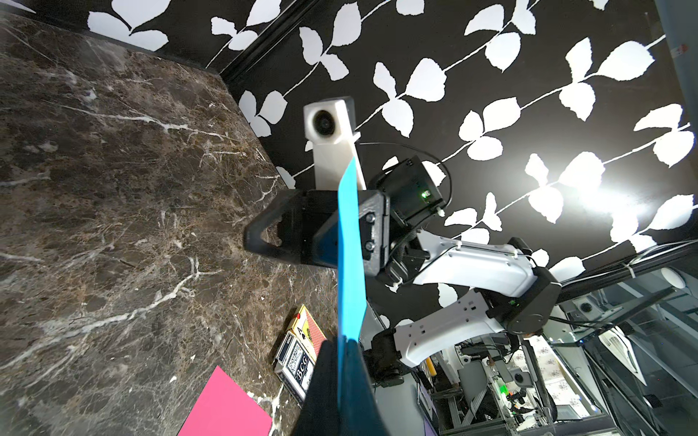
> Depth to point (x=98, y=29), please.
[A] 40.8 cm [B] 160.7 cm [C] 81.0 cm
A
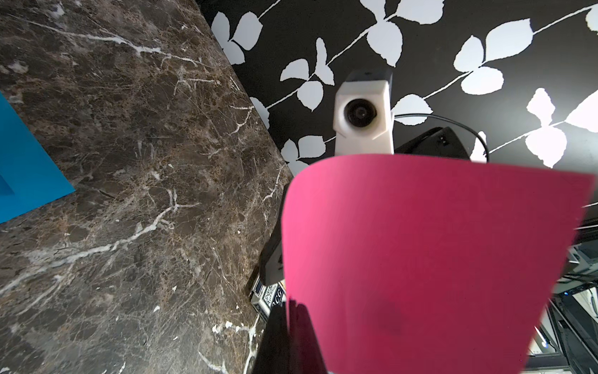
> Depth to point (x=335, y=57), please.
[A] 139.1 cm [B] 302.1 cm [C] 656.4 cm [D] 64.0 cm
D
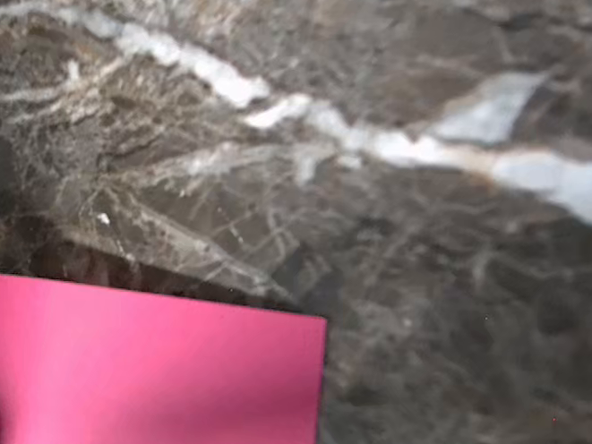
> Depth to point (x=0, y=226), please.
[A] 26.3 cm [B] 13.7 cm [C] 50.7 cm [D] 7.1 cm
B
